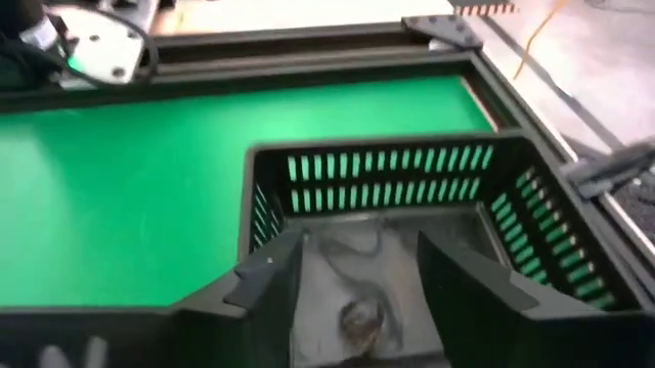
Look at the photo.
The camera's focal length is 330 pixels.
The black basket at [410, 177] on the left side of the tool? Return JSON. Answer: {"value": false}
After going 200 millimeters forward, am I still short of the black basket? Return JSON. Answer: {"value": false}
